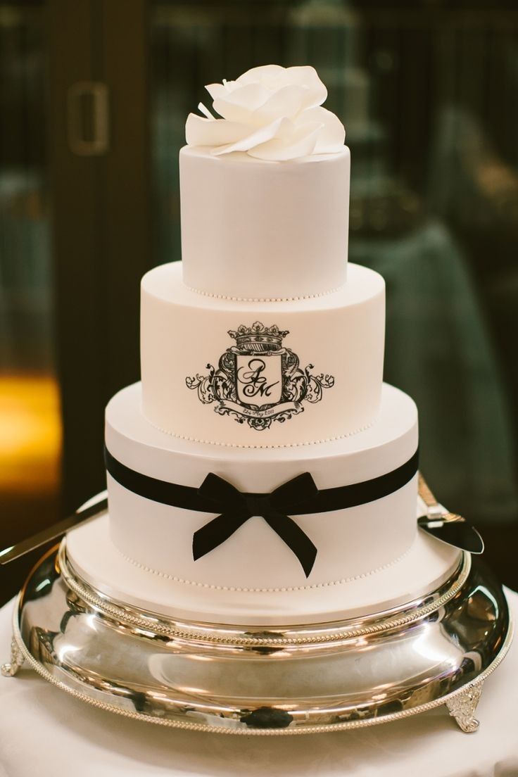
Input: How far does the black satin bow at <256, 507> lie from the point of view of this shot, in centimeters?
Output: Approximately 132.0 cm.
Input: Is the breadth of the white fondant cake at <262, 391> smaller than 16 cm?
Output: No
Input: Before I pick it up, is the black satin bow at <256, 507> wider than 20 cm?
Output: No
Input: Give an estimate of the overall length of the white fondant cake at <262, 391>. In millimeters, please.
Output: My estimate is 497 mm.
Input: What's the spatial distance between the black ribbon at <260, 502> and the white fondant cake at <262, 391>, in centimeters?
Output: Close to 9.9 cm.
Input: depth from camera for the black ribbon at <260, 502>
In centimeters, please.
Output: Roughly 131.9 cm.
